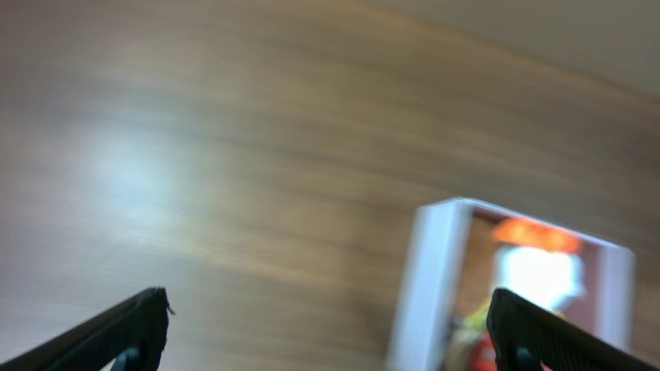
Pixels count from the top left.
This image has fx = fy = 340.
Query: Need the farther of pixel (319,134) and the container near (433,278) from the camera. Use a full sentence.
Result: Looking at pixel (319,134) and the container near (433,278), the one further back is pixel (319,134).
Query: Which of pixel (321,92) and pixel (228,282) is the camera farther from? Use a full sentence.
Result: Of pixel (321,92) and pixel (228,282), the more distant from the viewpoint is pixel (321,92).
Query: What distance is pixel (585,177) from the camera at? Use a full sentence.
Result: Along the camera's viewing axis, pixel (585,177) is 47 cm out.
Query: Along the viewing direction, how far away is pixel (307,222)? Use a full sentence.
Result: Pixel (307,222) has a depth from the camera of 40 cm.
Query: Let me know the depth of pixel (575,254). Use a full sentence.
Result: By my estimate, pixel (575,254) is 39 cm from the camera.
Query: Give me the direct distance from the container near (433,278) to pixel (585,177). Use a full sentence.
Result: The 3D distance between the container near (433,278) and pixel (585,177) comes to 31 cm.
